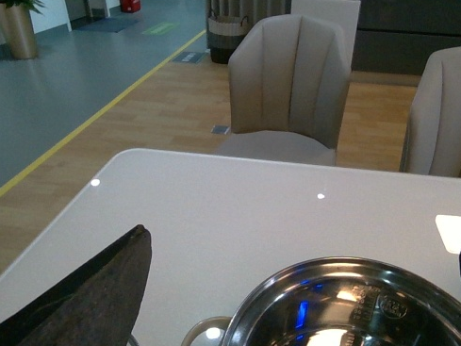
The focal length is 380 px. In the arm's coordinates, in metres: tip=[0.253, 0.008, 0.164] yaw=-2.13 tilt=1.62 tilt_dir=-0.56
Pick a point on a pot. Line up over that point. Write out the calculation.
Pot: pixel (252, 308)
Spot straight below the gripper: below the image
Gap right in the image: about -0.017 m
Gap up in the image: about 0.161 m
Image right, in the arm's axes = (cos(yaw), sin(yaw)) = (cos(-2.13), sin(-2.13)) = (-0.531, -0.848)
Image up, in the arm's axes = (-sin(yaw), cos(yaw)) = (0.848, -0.531)
Move = gap right * image right + gap up * image up = -0.017 * (-0.531, -0.848) + 0.161 * (0.848, -0.531) = (0.146, -0.071) m
Target = tip + move = (0.253, 0.008) + (0.146, -0.071) = (0.399, -0.063) m
Distance to move = sqrt(0.146^2 + (-0.071)^2) = 0.162 m
Lined up to begin with (within 0.02 m)? 0.162 >= 0.02, so no
